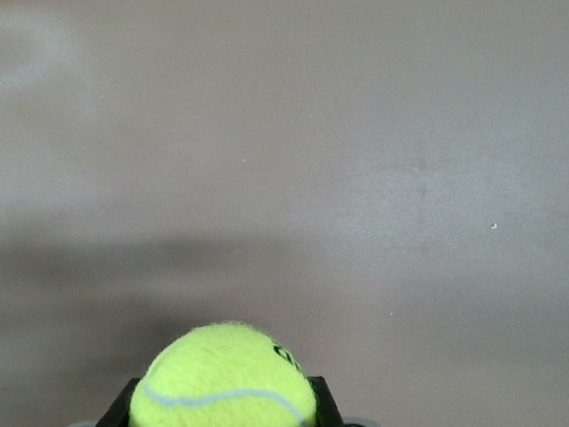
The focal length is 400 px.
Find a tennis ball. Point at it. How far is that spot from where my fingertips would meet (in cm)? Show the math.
Where the fingertips would meet: at (227, 392), depth ≈ 16.4 cm
Tennis ball: at (222, 423), depth ≈ 10.9 cm
Forward = object depth - fingertip depth = 10.9 - 16.4 = -5.5 cm
Right of the fingertips ≈ 0.2 cm
Down from the fingertips ≈ -1.1 cm
Distance = √(forward² + right² + down²) = √((-5.5)² + 0.2² + (-1.1)²) = 5.6 cm
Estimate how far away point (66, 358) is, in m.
0.354
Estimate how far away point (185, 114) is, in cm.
33.2
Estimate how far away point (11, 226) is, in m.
0.353
